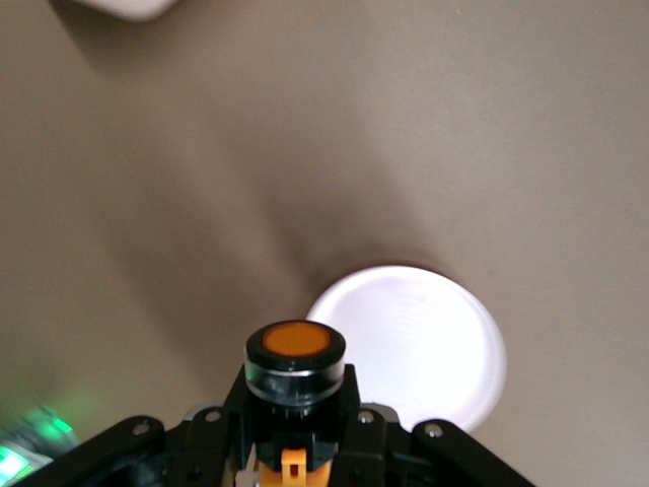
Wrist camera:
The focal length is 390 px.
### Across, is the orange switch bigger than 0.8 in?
yes

